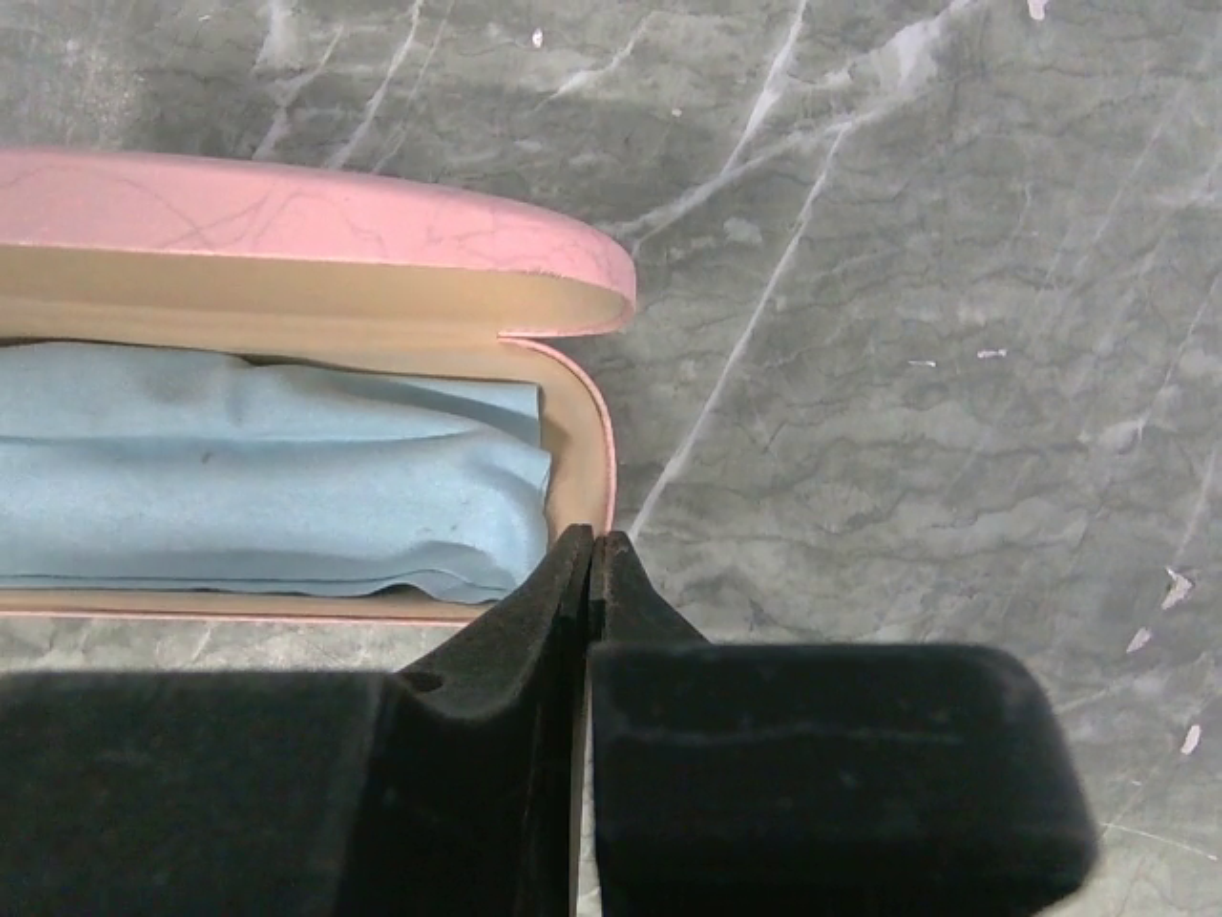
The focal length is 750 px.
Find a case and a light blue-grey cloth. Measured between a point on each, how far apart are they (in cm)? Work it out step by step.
Case: at (79, 268), depth ≈ 13.8 cm
Light blue-grey cloth: at (163, 469), depth ≈ 15.6 cm
Offset in the image plane ≈ 3.8 cm
Depth offset = 15.6 - 13.8 = 1.8 cm
Distance = sqrt(offset in the image plane^2 + depth offset^2) = sqrt(3.8^2 + 1.8^2) = 4.2 cm
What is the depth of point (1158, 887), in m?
0.198
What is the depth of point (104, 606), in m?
0.161
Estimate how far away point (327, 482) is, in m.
0.157
